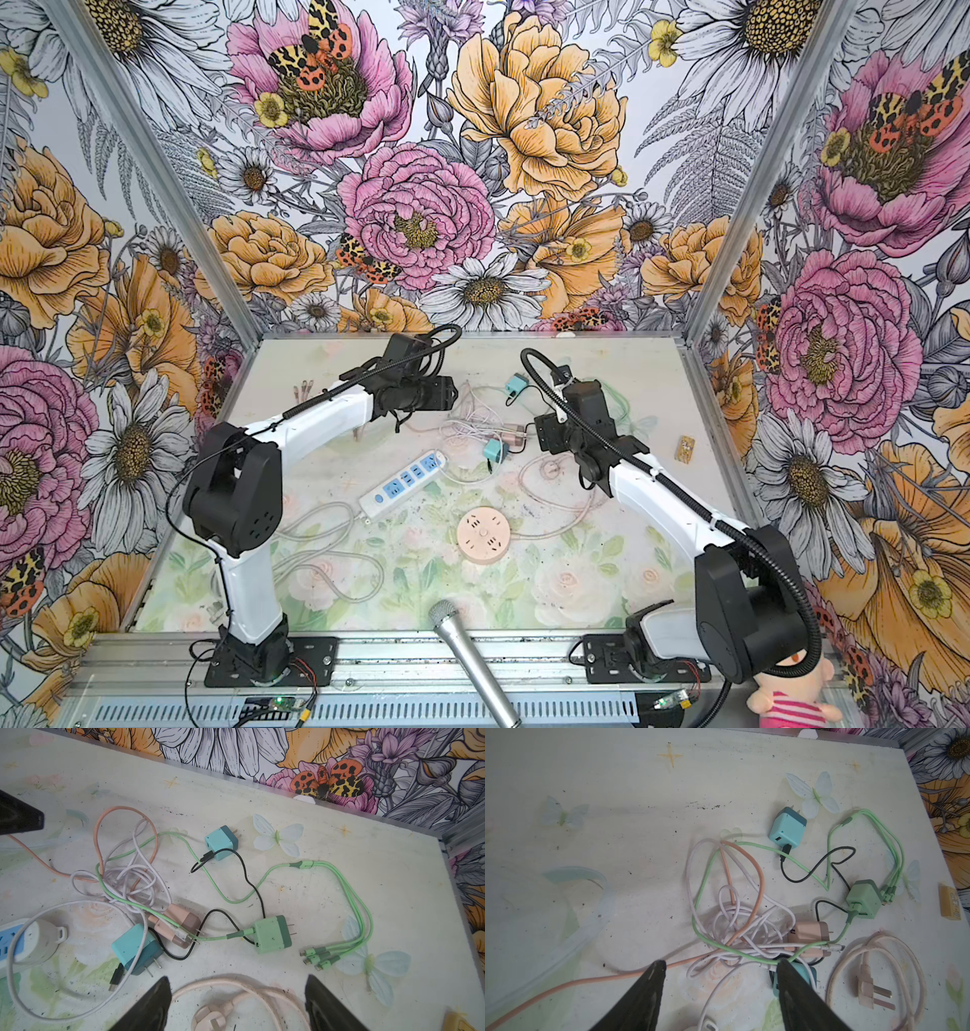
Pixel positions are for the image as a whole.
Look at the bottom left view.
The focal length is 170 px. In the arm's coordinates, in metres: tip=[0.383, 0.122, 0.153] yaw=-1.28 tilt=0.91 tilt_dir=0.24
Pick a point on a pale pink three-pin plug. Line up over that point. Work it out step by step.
Pale pink three-pin plug: at (210, 1019)
Spot straight below the gripper: (230, 980)
Offset right in the picture ≈ -0.022 m
Offset up in the picture ≈ -0.035 m
Picture right, in the arm's axes = (cos(yaw), sin(yaw)) = (cos(-1.28), sin(-1.28)) = (0.287, -0.958)
Picture up, in the arm's axes = (-sin(yaw), cos(yaw)) = (0.958, 0.287)
Move = offset right · picture right + offset up · picture up = -0.022 · (0.287, -0.958) + (-0.035) · (0.958, 0.287) = (-0.040, 0.011) m
New position = tip + move = (0.383, 0.122) + (-0.040, 0.011) = (0.343, 0.133) m
Length of the move = √((-0.040)² + 0.011²) = 0.041 m
Lined up already (within 0.02 m)? 0.041 ≥ 0.02, so no
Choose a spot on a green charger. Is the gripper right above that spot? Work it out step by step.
Green charger: at (273, 933)
Spot straight below the gripper: (230, 980)
Offset right in the picture ≈ 0.055 m
Offset up in the picture ≈ 0.049 m
Picture right, in the arm's axes = (cos(yaw), sin(yaw)) = (cos(-1.28), sin(-1.28)) = (0.287, -0.958)
Picture up, in the arm's axes = (-sin(yaw), cos(yaw)) = (0.958, 0.287)
Move = offset right · picture right + offset up · picture up = 0.055 · (0.287, -0.958) + 0.049 · (0.958, 0.287) = (0.063, -0.039) m
New position = tip + move = (0.383, 0.122) + (0.063, -0.039) = (0.446, 0.083) m
Length of the move = √(0.063² + (-0.039)²) = 0.074 m
Lined up (within 0.02 m)? 0.074 ≥ 0.02, so no
